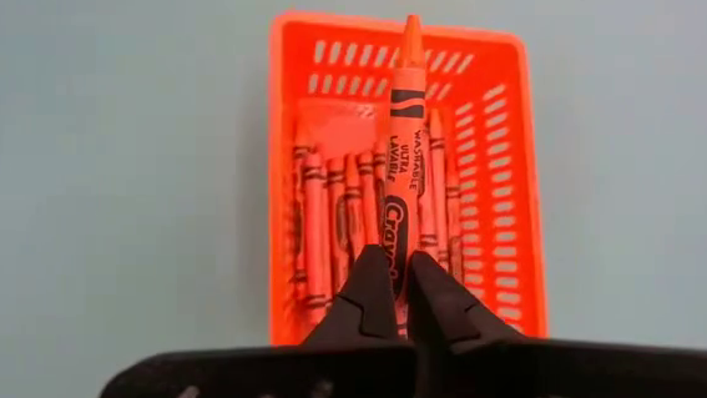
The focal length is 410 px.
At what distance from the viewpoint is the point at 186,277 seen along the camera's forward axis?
0.616 feet

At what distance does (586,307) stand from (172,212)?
231mm

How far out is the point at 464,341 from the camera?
6.1cm

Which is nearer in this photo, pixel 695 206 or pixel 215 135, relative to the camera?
pixel 215 135

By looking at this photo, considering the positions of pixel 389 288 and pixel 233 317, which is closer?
pixel 389 288

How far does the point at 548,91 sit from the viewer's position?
0.806ft

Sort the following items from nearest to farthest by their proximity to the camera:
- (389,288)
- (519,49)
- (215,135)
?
(389,288)
(519,49)
(215,135)

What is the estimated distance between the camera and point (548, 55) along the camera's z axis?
0.250 meters

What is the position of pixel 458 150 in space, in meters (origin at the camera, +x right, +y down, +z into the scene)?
(0.055, -0.026, 0.212)

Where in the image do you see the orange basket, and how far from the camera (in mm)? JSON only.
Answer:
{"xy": [506, 174], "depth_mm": 186}

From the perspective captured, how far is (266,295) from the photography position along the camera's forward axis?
19.4 centimetres

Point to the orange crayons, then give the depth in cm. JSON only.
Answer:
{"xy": [329, 225], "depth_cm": 19.9}

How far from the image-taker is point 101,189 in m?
0.186

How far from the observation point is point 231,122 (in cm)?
20.3

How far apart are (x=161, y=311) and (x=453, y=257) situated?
141mm

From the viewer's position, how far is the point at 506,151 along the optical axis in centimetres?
18.1

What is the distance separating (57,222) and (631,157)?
319mm

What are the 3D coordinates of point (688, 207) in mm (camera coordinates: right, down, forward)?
(217, 6, 257)

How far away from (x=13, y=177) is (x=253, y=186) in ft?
0.342
